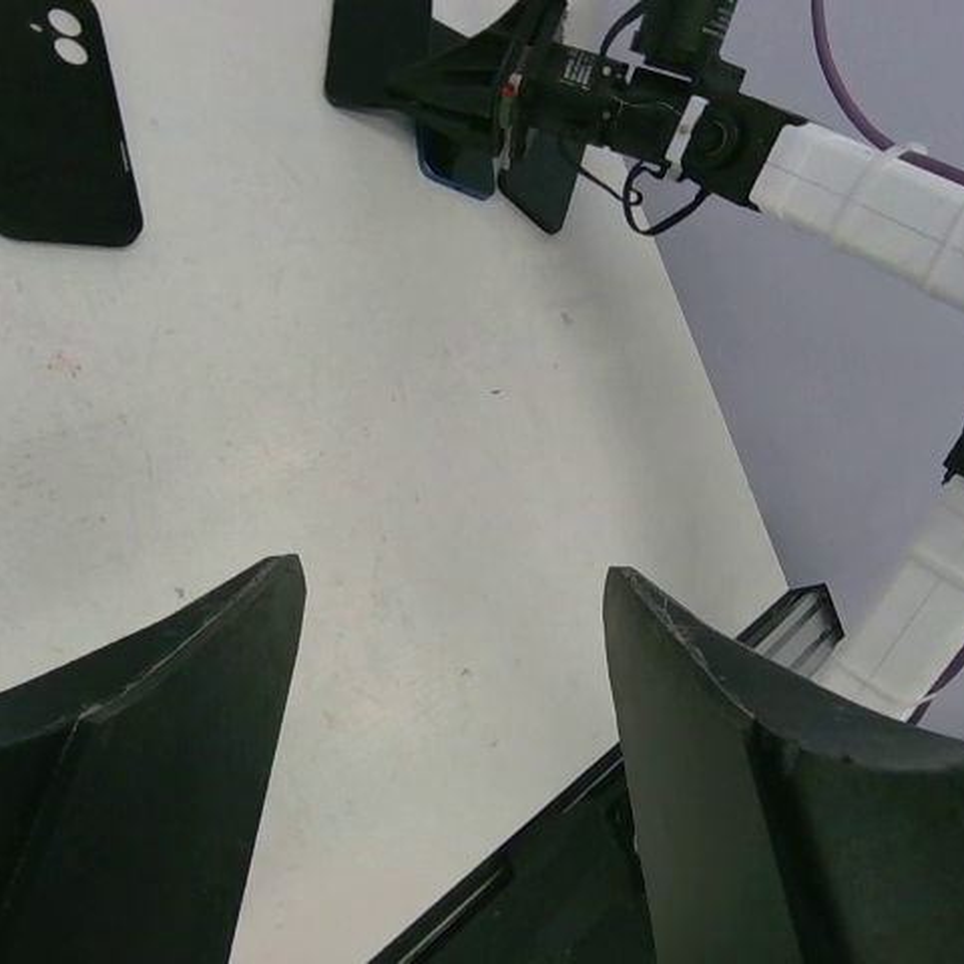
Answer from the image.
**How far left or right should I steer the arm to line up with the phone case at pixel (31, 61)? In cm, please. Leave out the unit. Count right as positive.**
-23.5

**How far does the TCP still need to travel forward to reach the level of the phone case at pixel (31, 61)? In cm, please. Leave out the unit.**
35.0

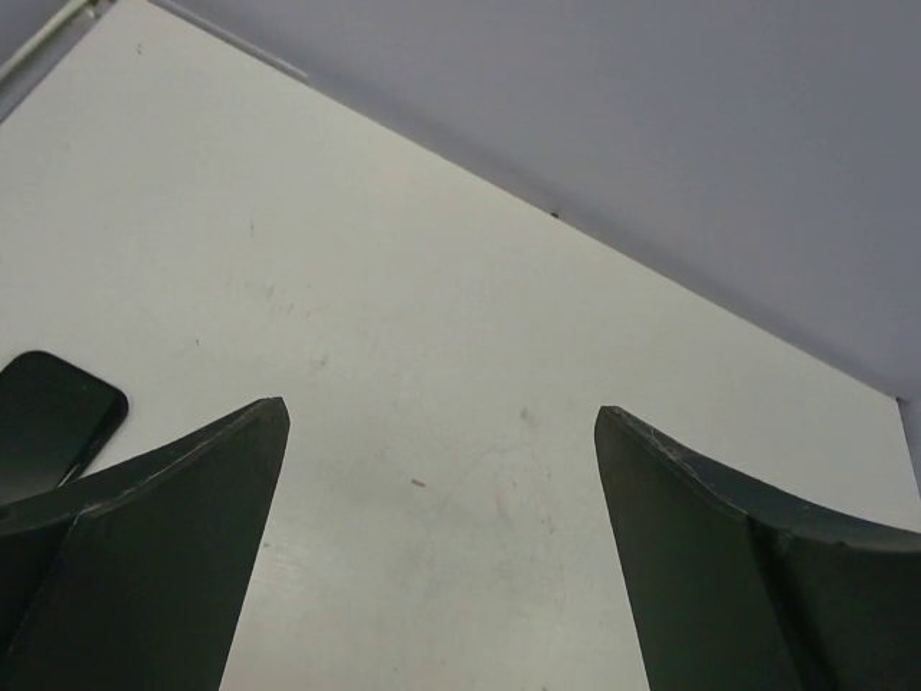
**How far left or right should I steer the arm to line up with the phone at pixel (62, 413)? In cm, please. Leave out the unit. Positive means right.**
-24.8

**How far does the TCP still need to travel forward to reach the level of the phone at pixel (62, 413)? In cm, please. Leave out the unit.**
10.9

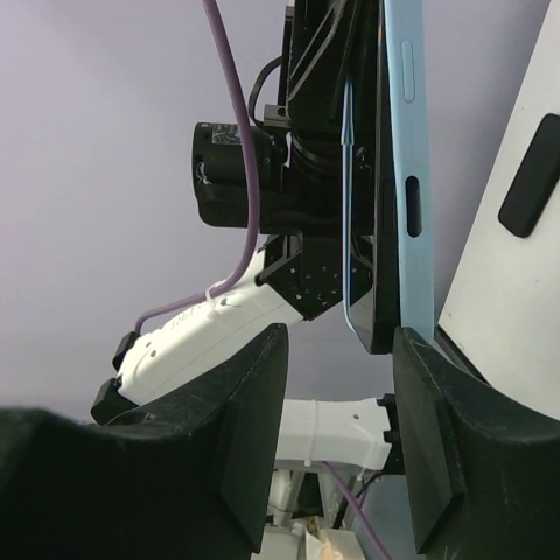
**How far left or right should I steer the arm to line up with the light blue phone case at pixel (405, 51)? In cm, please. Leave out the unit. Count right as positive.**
+2.1

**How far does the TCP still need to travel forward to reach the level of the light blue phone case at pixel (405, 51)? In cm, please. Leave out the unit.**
6.7

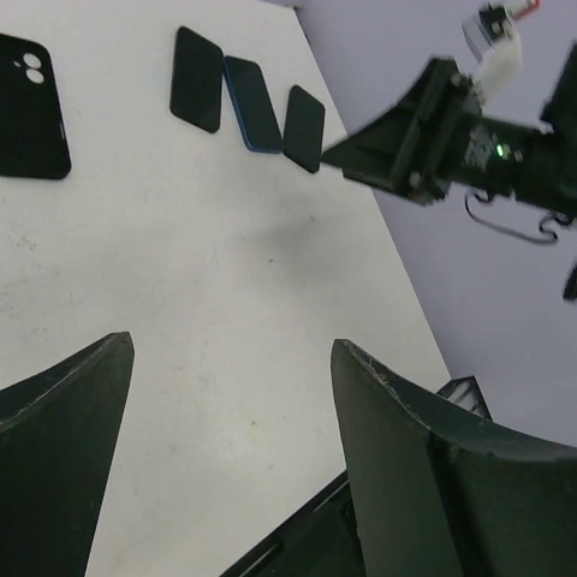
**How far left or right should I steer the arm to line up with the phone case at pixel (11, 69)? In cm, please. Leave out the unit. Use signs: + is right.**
-22.8

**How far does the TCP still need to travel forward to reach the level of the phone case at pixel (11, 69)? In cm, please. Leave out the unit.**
37.1

